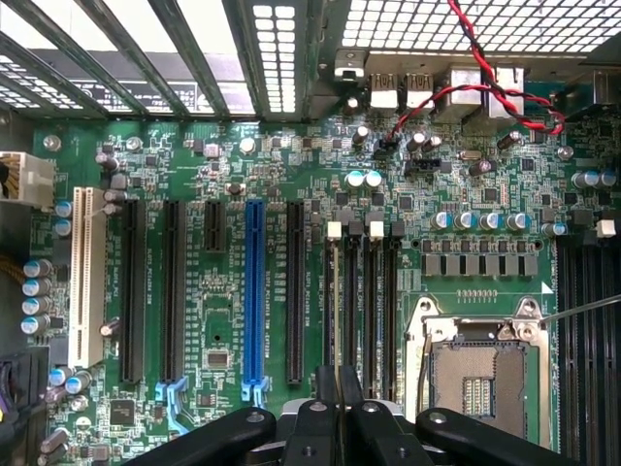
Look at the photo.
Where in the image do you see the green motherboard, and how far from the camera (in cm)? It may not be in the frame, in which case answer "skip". (227, 320), 19.8 cm
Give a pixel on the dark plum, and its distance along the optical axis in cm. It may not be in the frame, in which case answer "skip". skip
